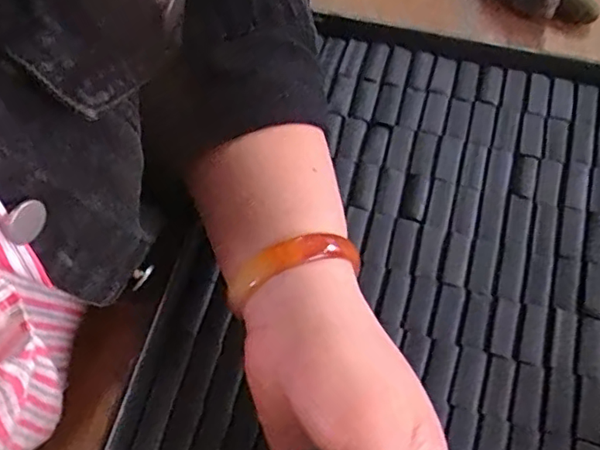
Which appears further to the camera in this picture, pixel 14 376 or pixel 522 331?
pixel 522 331

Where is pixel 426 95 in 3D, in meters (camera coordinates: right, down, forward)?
(0.082, -0.084, 0.383)

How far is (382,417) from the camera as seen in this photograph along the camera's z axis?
0.223 meters

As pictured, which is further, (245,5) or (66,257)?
(245,5)

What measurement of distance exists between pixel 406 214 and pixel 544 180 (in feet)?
0.287

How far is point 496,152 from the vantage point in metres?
0.364

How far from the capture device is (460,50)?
1.303ft

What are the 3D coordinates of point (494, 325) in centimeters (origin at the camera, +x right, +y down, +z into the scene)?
(10.4, 5.4, 31.9)

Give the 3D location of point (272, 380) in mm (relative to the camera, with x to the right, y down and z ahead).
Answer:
(-12, 65, 248)

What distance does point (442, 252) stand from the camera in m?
0.338

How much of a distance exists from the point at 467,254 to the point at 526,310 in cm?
4.2

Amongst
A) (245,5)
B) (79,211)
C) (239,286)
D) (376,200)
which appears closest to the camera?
(79,211)

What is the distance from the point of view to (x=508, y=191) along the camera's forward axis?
1.149ft

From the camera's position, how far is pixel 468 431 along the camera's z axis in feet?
0.974

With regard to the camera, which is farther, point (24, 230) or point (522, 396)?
point (522, 396)

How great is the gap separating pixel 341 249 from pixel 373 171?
0.108 meters

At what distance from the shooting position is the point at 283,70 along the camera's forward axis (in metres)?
0.296

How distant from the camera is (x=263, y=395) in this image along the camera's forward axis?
0.252 meters

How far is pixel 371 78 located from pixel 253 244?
182mm

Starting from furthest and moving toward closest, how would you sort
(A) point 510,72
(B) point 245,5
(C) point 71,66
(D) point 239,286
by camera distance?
(A) point 510,72 > (B) point 245,5 > (D) point 239,286 > (C) point 71,66

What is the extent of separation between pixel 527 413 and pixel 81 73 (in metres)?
0.258

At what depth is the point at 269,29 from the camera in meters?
0.300

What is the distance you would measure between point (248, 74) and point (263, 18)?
32mm
